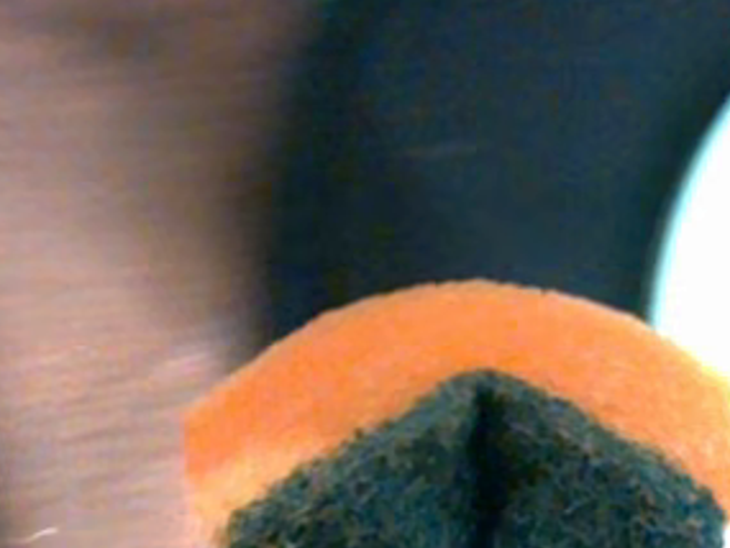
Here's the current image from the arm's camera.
Next: pixel [495, 72] or the sponge near [472, 469], which is closer to the camera?
[A] the sponge near [472, 469] [B] pixel [495, 72]
Answer: [A]
Tell me if pixel [692, 21] is nearer to the camera than 4 in.
[A] Yes [B] No
Answer: [B]
Find the depth of pixel [321, 11].
[A] 1.8 in [B] 15.3 in [C] 7.5 in [D] 3.7 in
Answer: [C]
What depth would a depth sensor at the camera report for pixel [139, 270]?
[A] 7.4 in [B] 2.0 in [C] 3.8 in [D] 14.5 in
Answer: [A]
What's the depth of pixel [234, 241] in this frame?
[A] 4.6 in [B] 12.3 in [C] 7.5 in
Answer: [C]
Work out whether pixel [429, 352] or pixel [288, 300] is the more distant one.
[A] pixel [429, 352] [B] pixel [288, 300]
Answer: [B]
